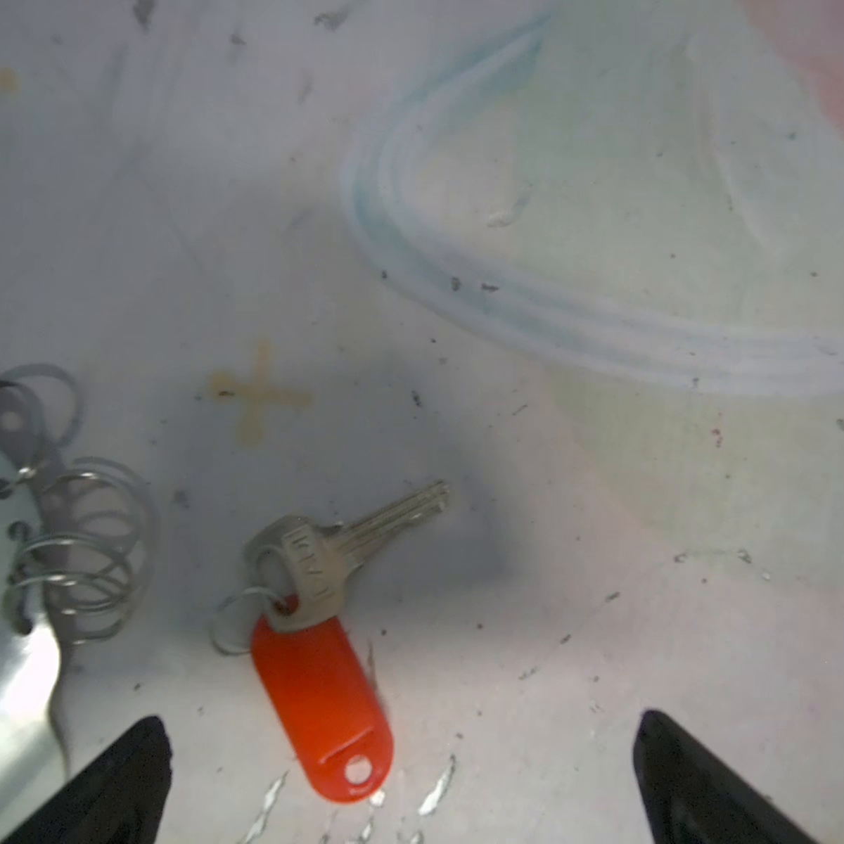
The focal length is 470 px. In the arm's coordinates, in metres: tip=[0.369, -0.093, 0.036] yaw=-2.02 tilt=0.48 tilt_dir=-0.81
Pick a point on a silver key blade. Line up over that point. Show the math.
Silver key blade: at (361, 537)
Spot straight below the gripper: (375, 681)
Gap right in the image ≈ -0.003 m
Gap up in the image ≈ 0.032 m
Image right, in the arm's axes = (cos(yaw), sin(yaw)) = (cos(-2.02), sin(-2.02)) = (-0.434, -0.901)
Image up, in the arm's axes = (-sin(yaw), cos(yaw)) = (0.901, -0.434)
Move = gap right · image right + gap up · image up = -0.003 · (-0.434, -0.901) + 0.032 · (0.901, -0.434) = (0.030, -0.011) m
New position = tip + move = (0.369, -0.093) + (0.030, -0.011) = (0.399, -0.104) m
Distance to move = √(0.030² + (-0.011)²) = 0.032 m
Already lined up (within 0.02 m)? 0.032 ≥ 0.02, so no
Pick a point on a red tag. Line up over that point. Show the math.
Red tag: at (314, 681)
Spot straight below the gripper: (375, 681)
Gap right in the image ≈ -0.015 m
Gap up in the image ≈ 0.002 m
Image right, in the arm's axes = (cos(yaw), sin(yaw)) = (cos(-2.02), sin(-2.02)) = (-0.434, -0.901)
Image up, in the arm's axes = (-sin(yaw), cos(yaw)) = (0.901, -0.434)
Move = gap right · image right + gap up · image up = -0.015 · (-0.434, -0.901) + 0.002 · (0.901, -0.434) = (0.008, 0.013) m
New position = tip + move = (0.369, -0.093) + (0.008, 0.013) = (0.377, -0.080) m
Distance to move = √(0.008² + 0.013²) = 0.015 m
Already lined up (within 0.02 m)? 0.015 < 0.02, so yes
